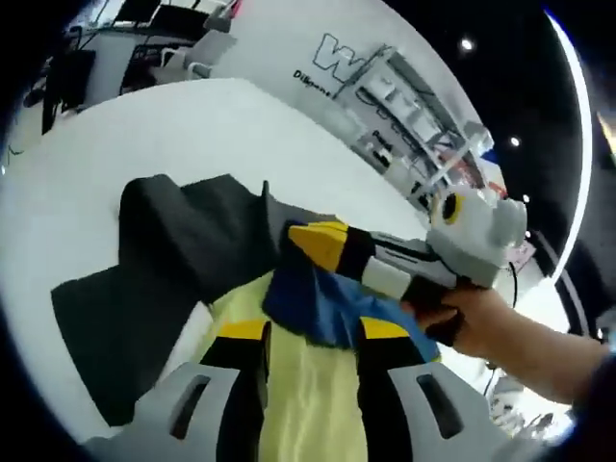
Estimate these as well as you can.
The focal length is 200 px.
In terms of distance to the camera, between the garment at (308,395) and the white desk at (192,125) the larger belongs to the white desk.
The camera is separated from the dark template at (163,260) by 11 centimetres.
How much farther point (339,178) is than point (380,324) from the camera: 40 centimetres.
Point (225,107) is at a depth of 36 centimetres.
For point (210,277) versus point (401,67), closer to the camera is point (210,277).
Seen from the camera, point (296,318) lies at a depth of 15 centimetres.
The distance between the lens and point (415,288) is 12 centimetres.
